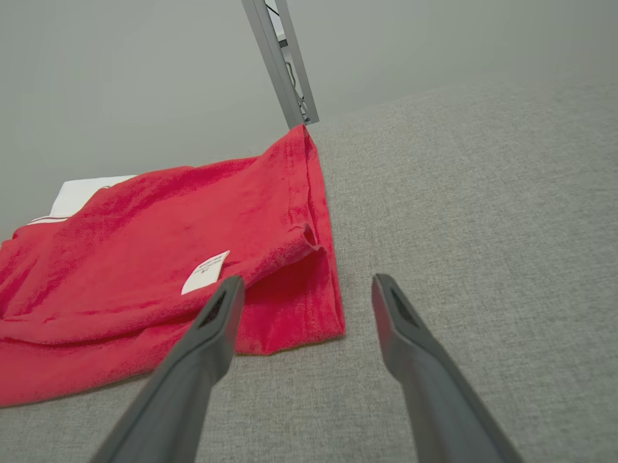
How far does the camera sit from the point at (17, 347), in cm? 19.7 cm.
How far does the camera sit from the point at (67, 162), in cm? 72.6 cm.
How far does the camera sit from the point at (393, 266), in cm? 17.2 cm.
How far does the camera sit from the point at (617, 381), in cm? 10.8 cm.
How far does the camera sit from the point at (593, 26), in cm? 53.6 cm.
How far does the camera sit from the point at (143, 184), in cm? 29.6 cm.
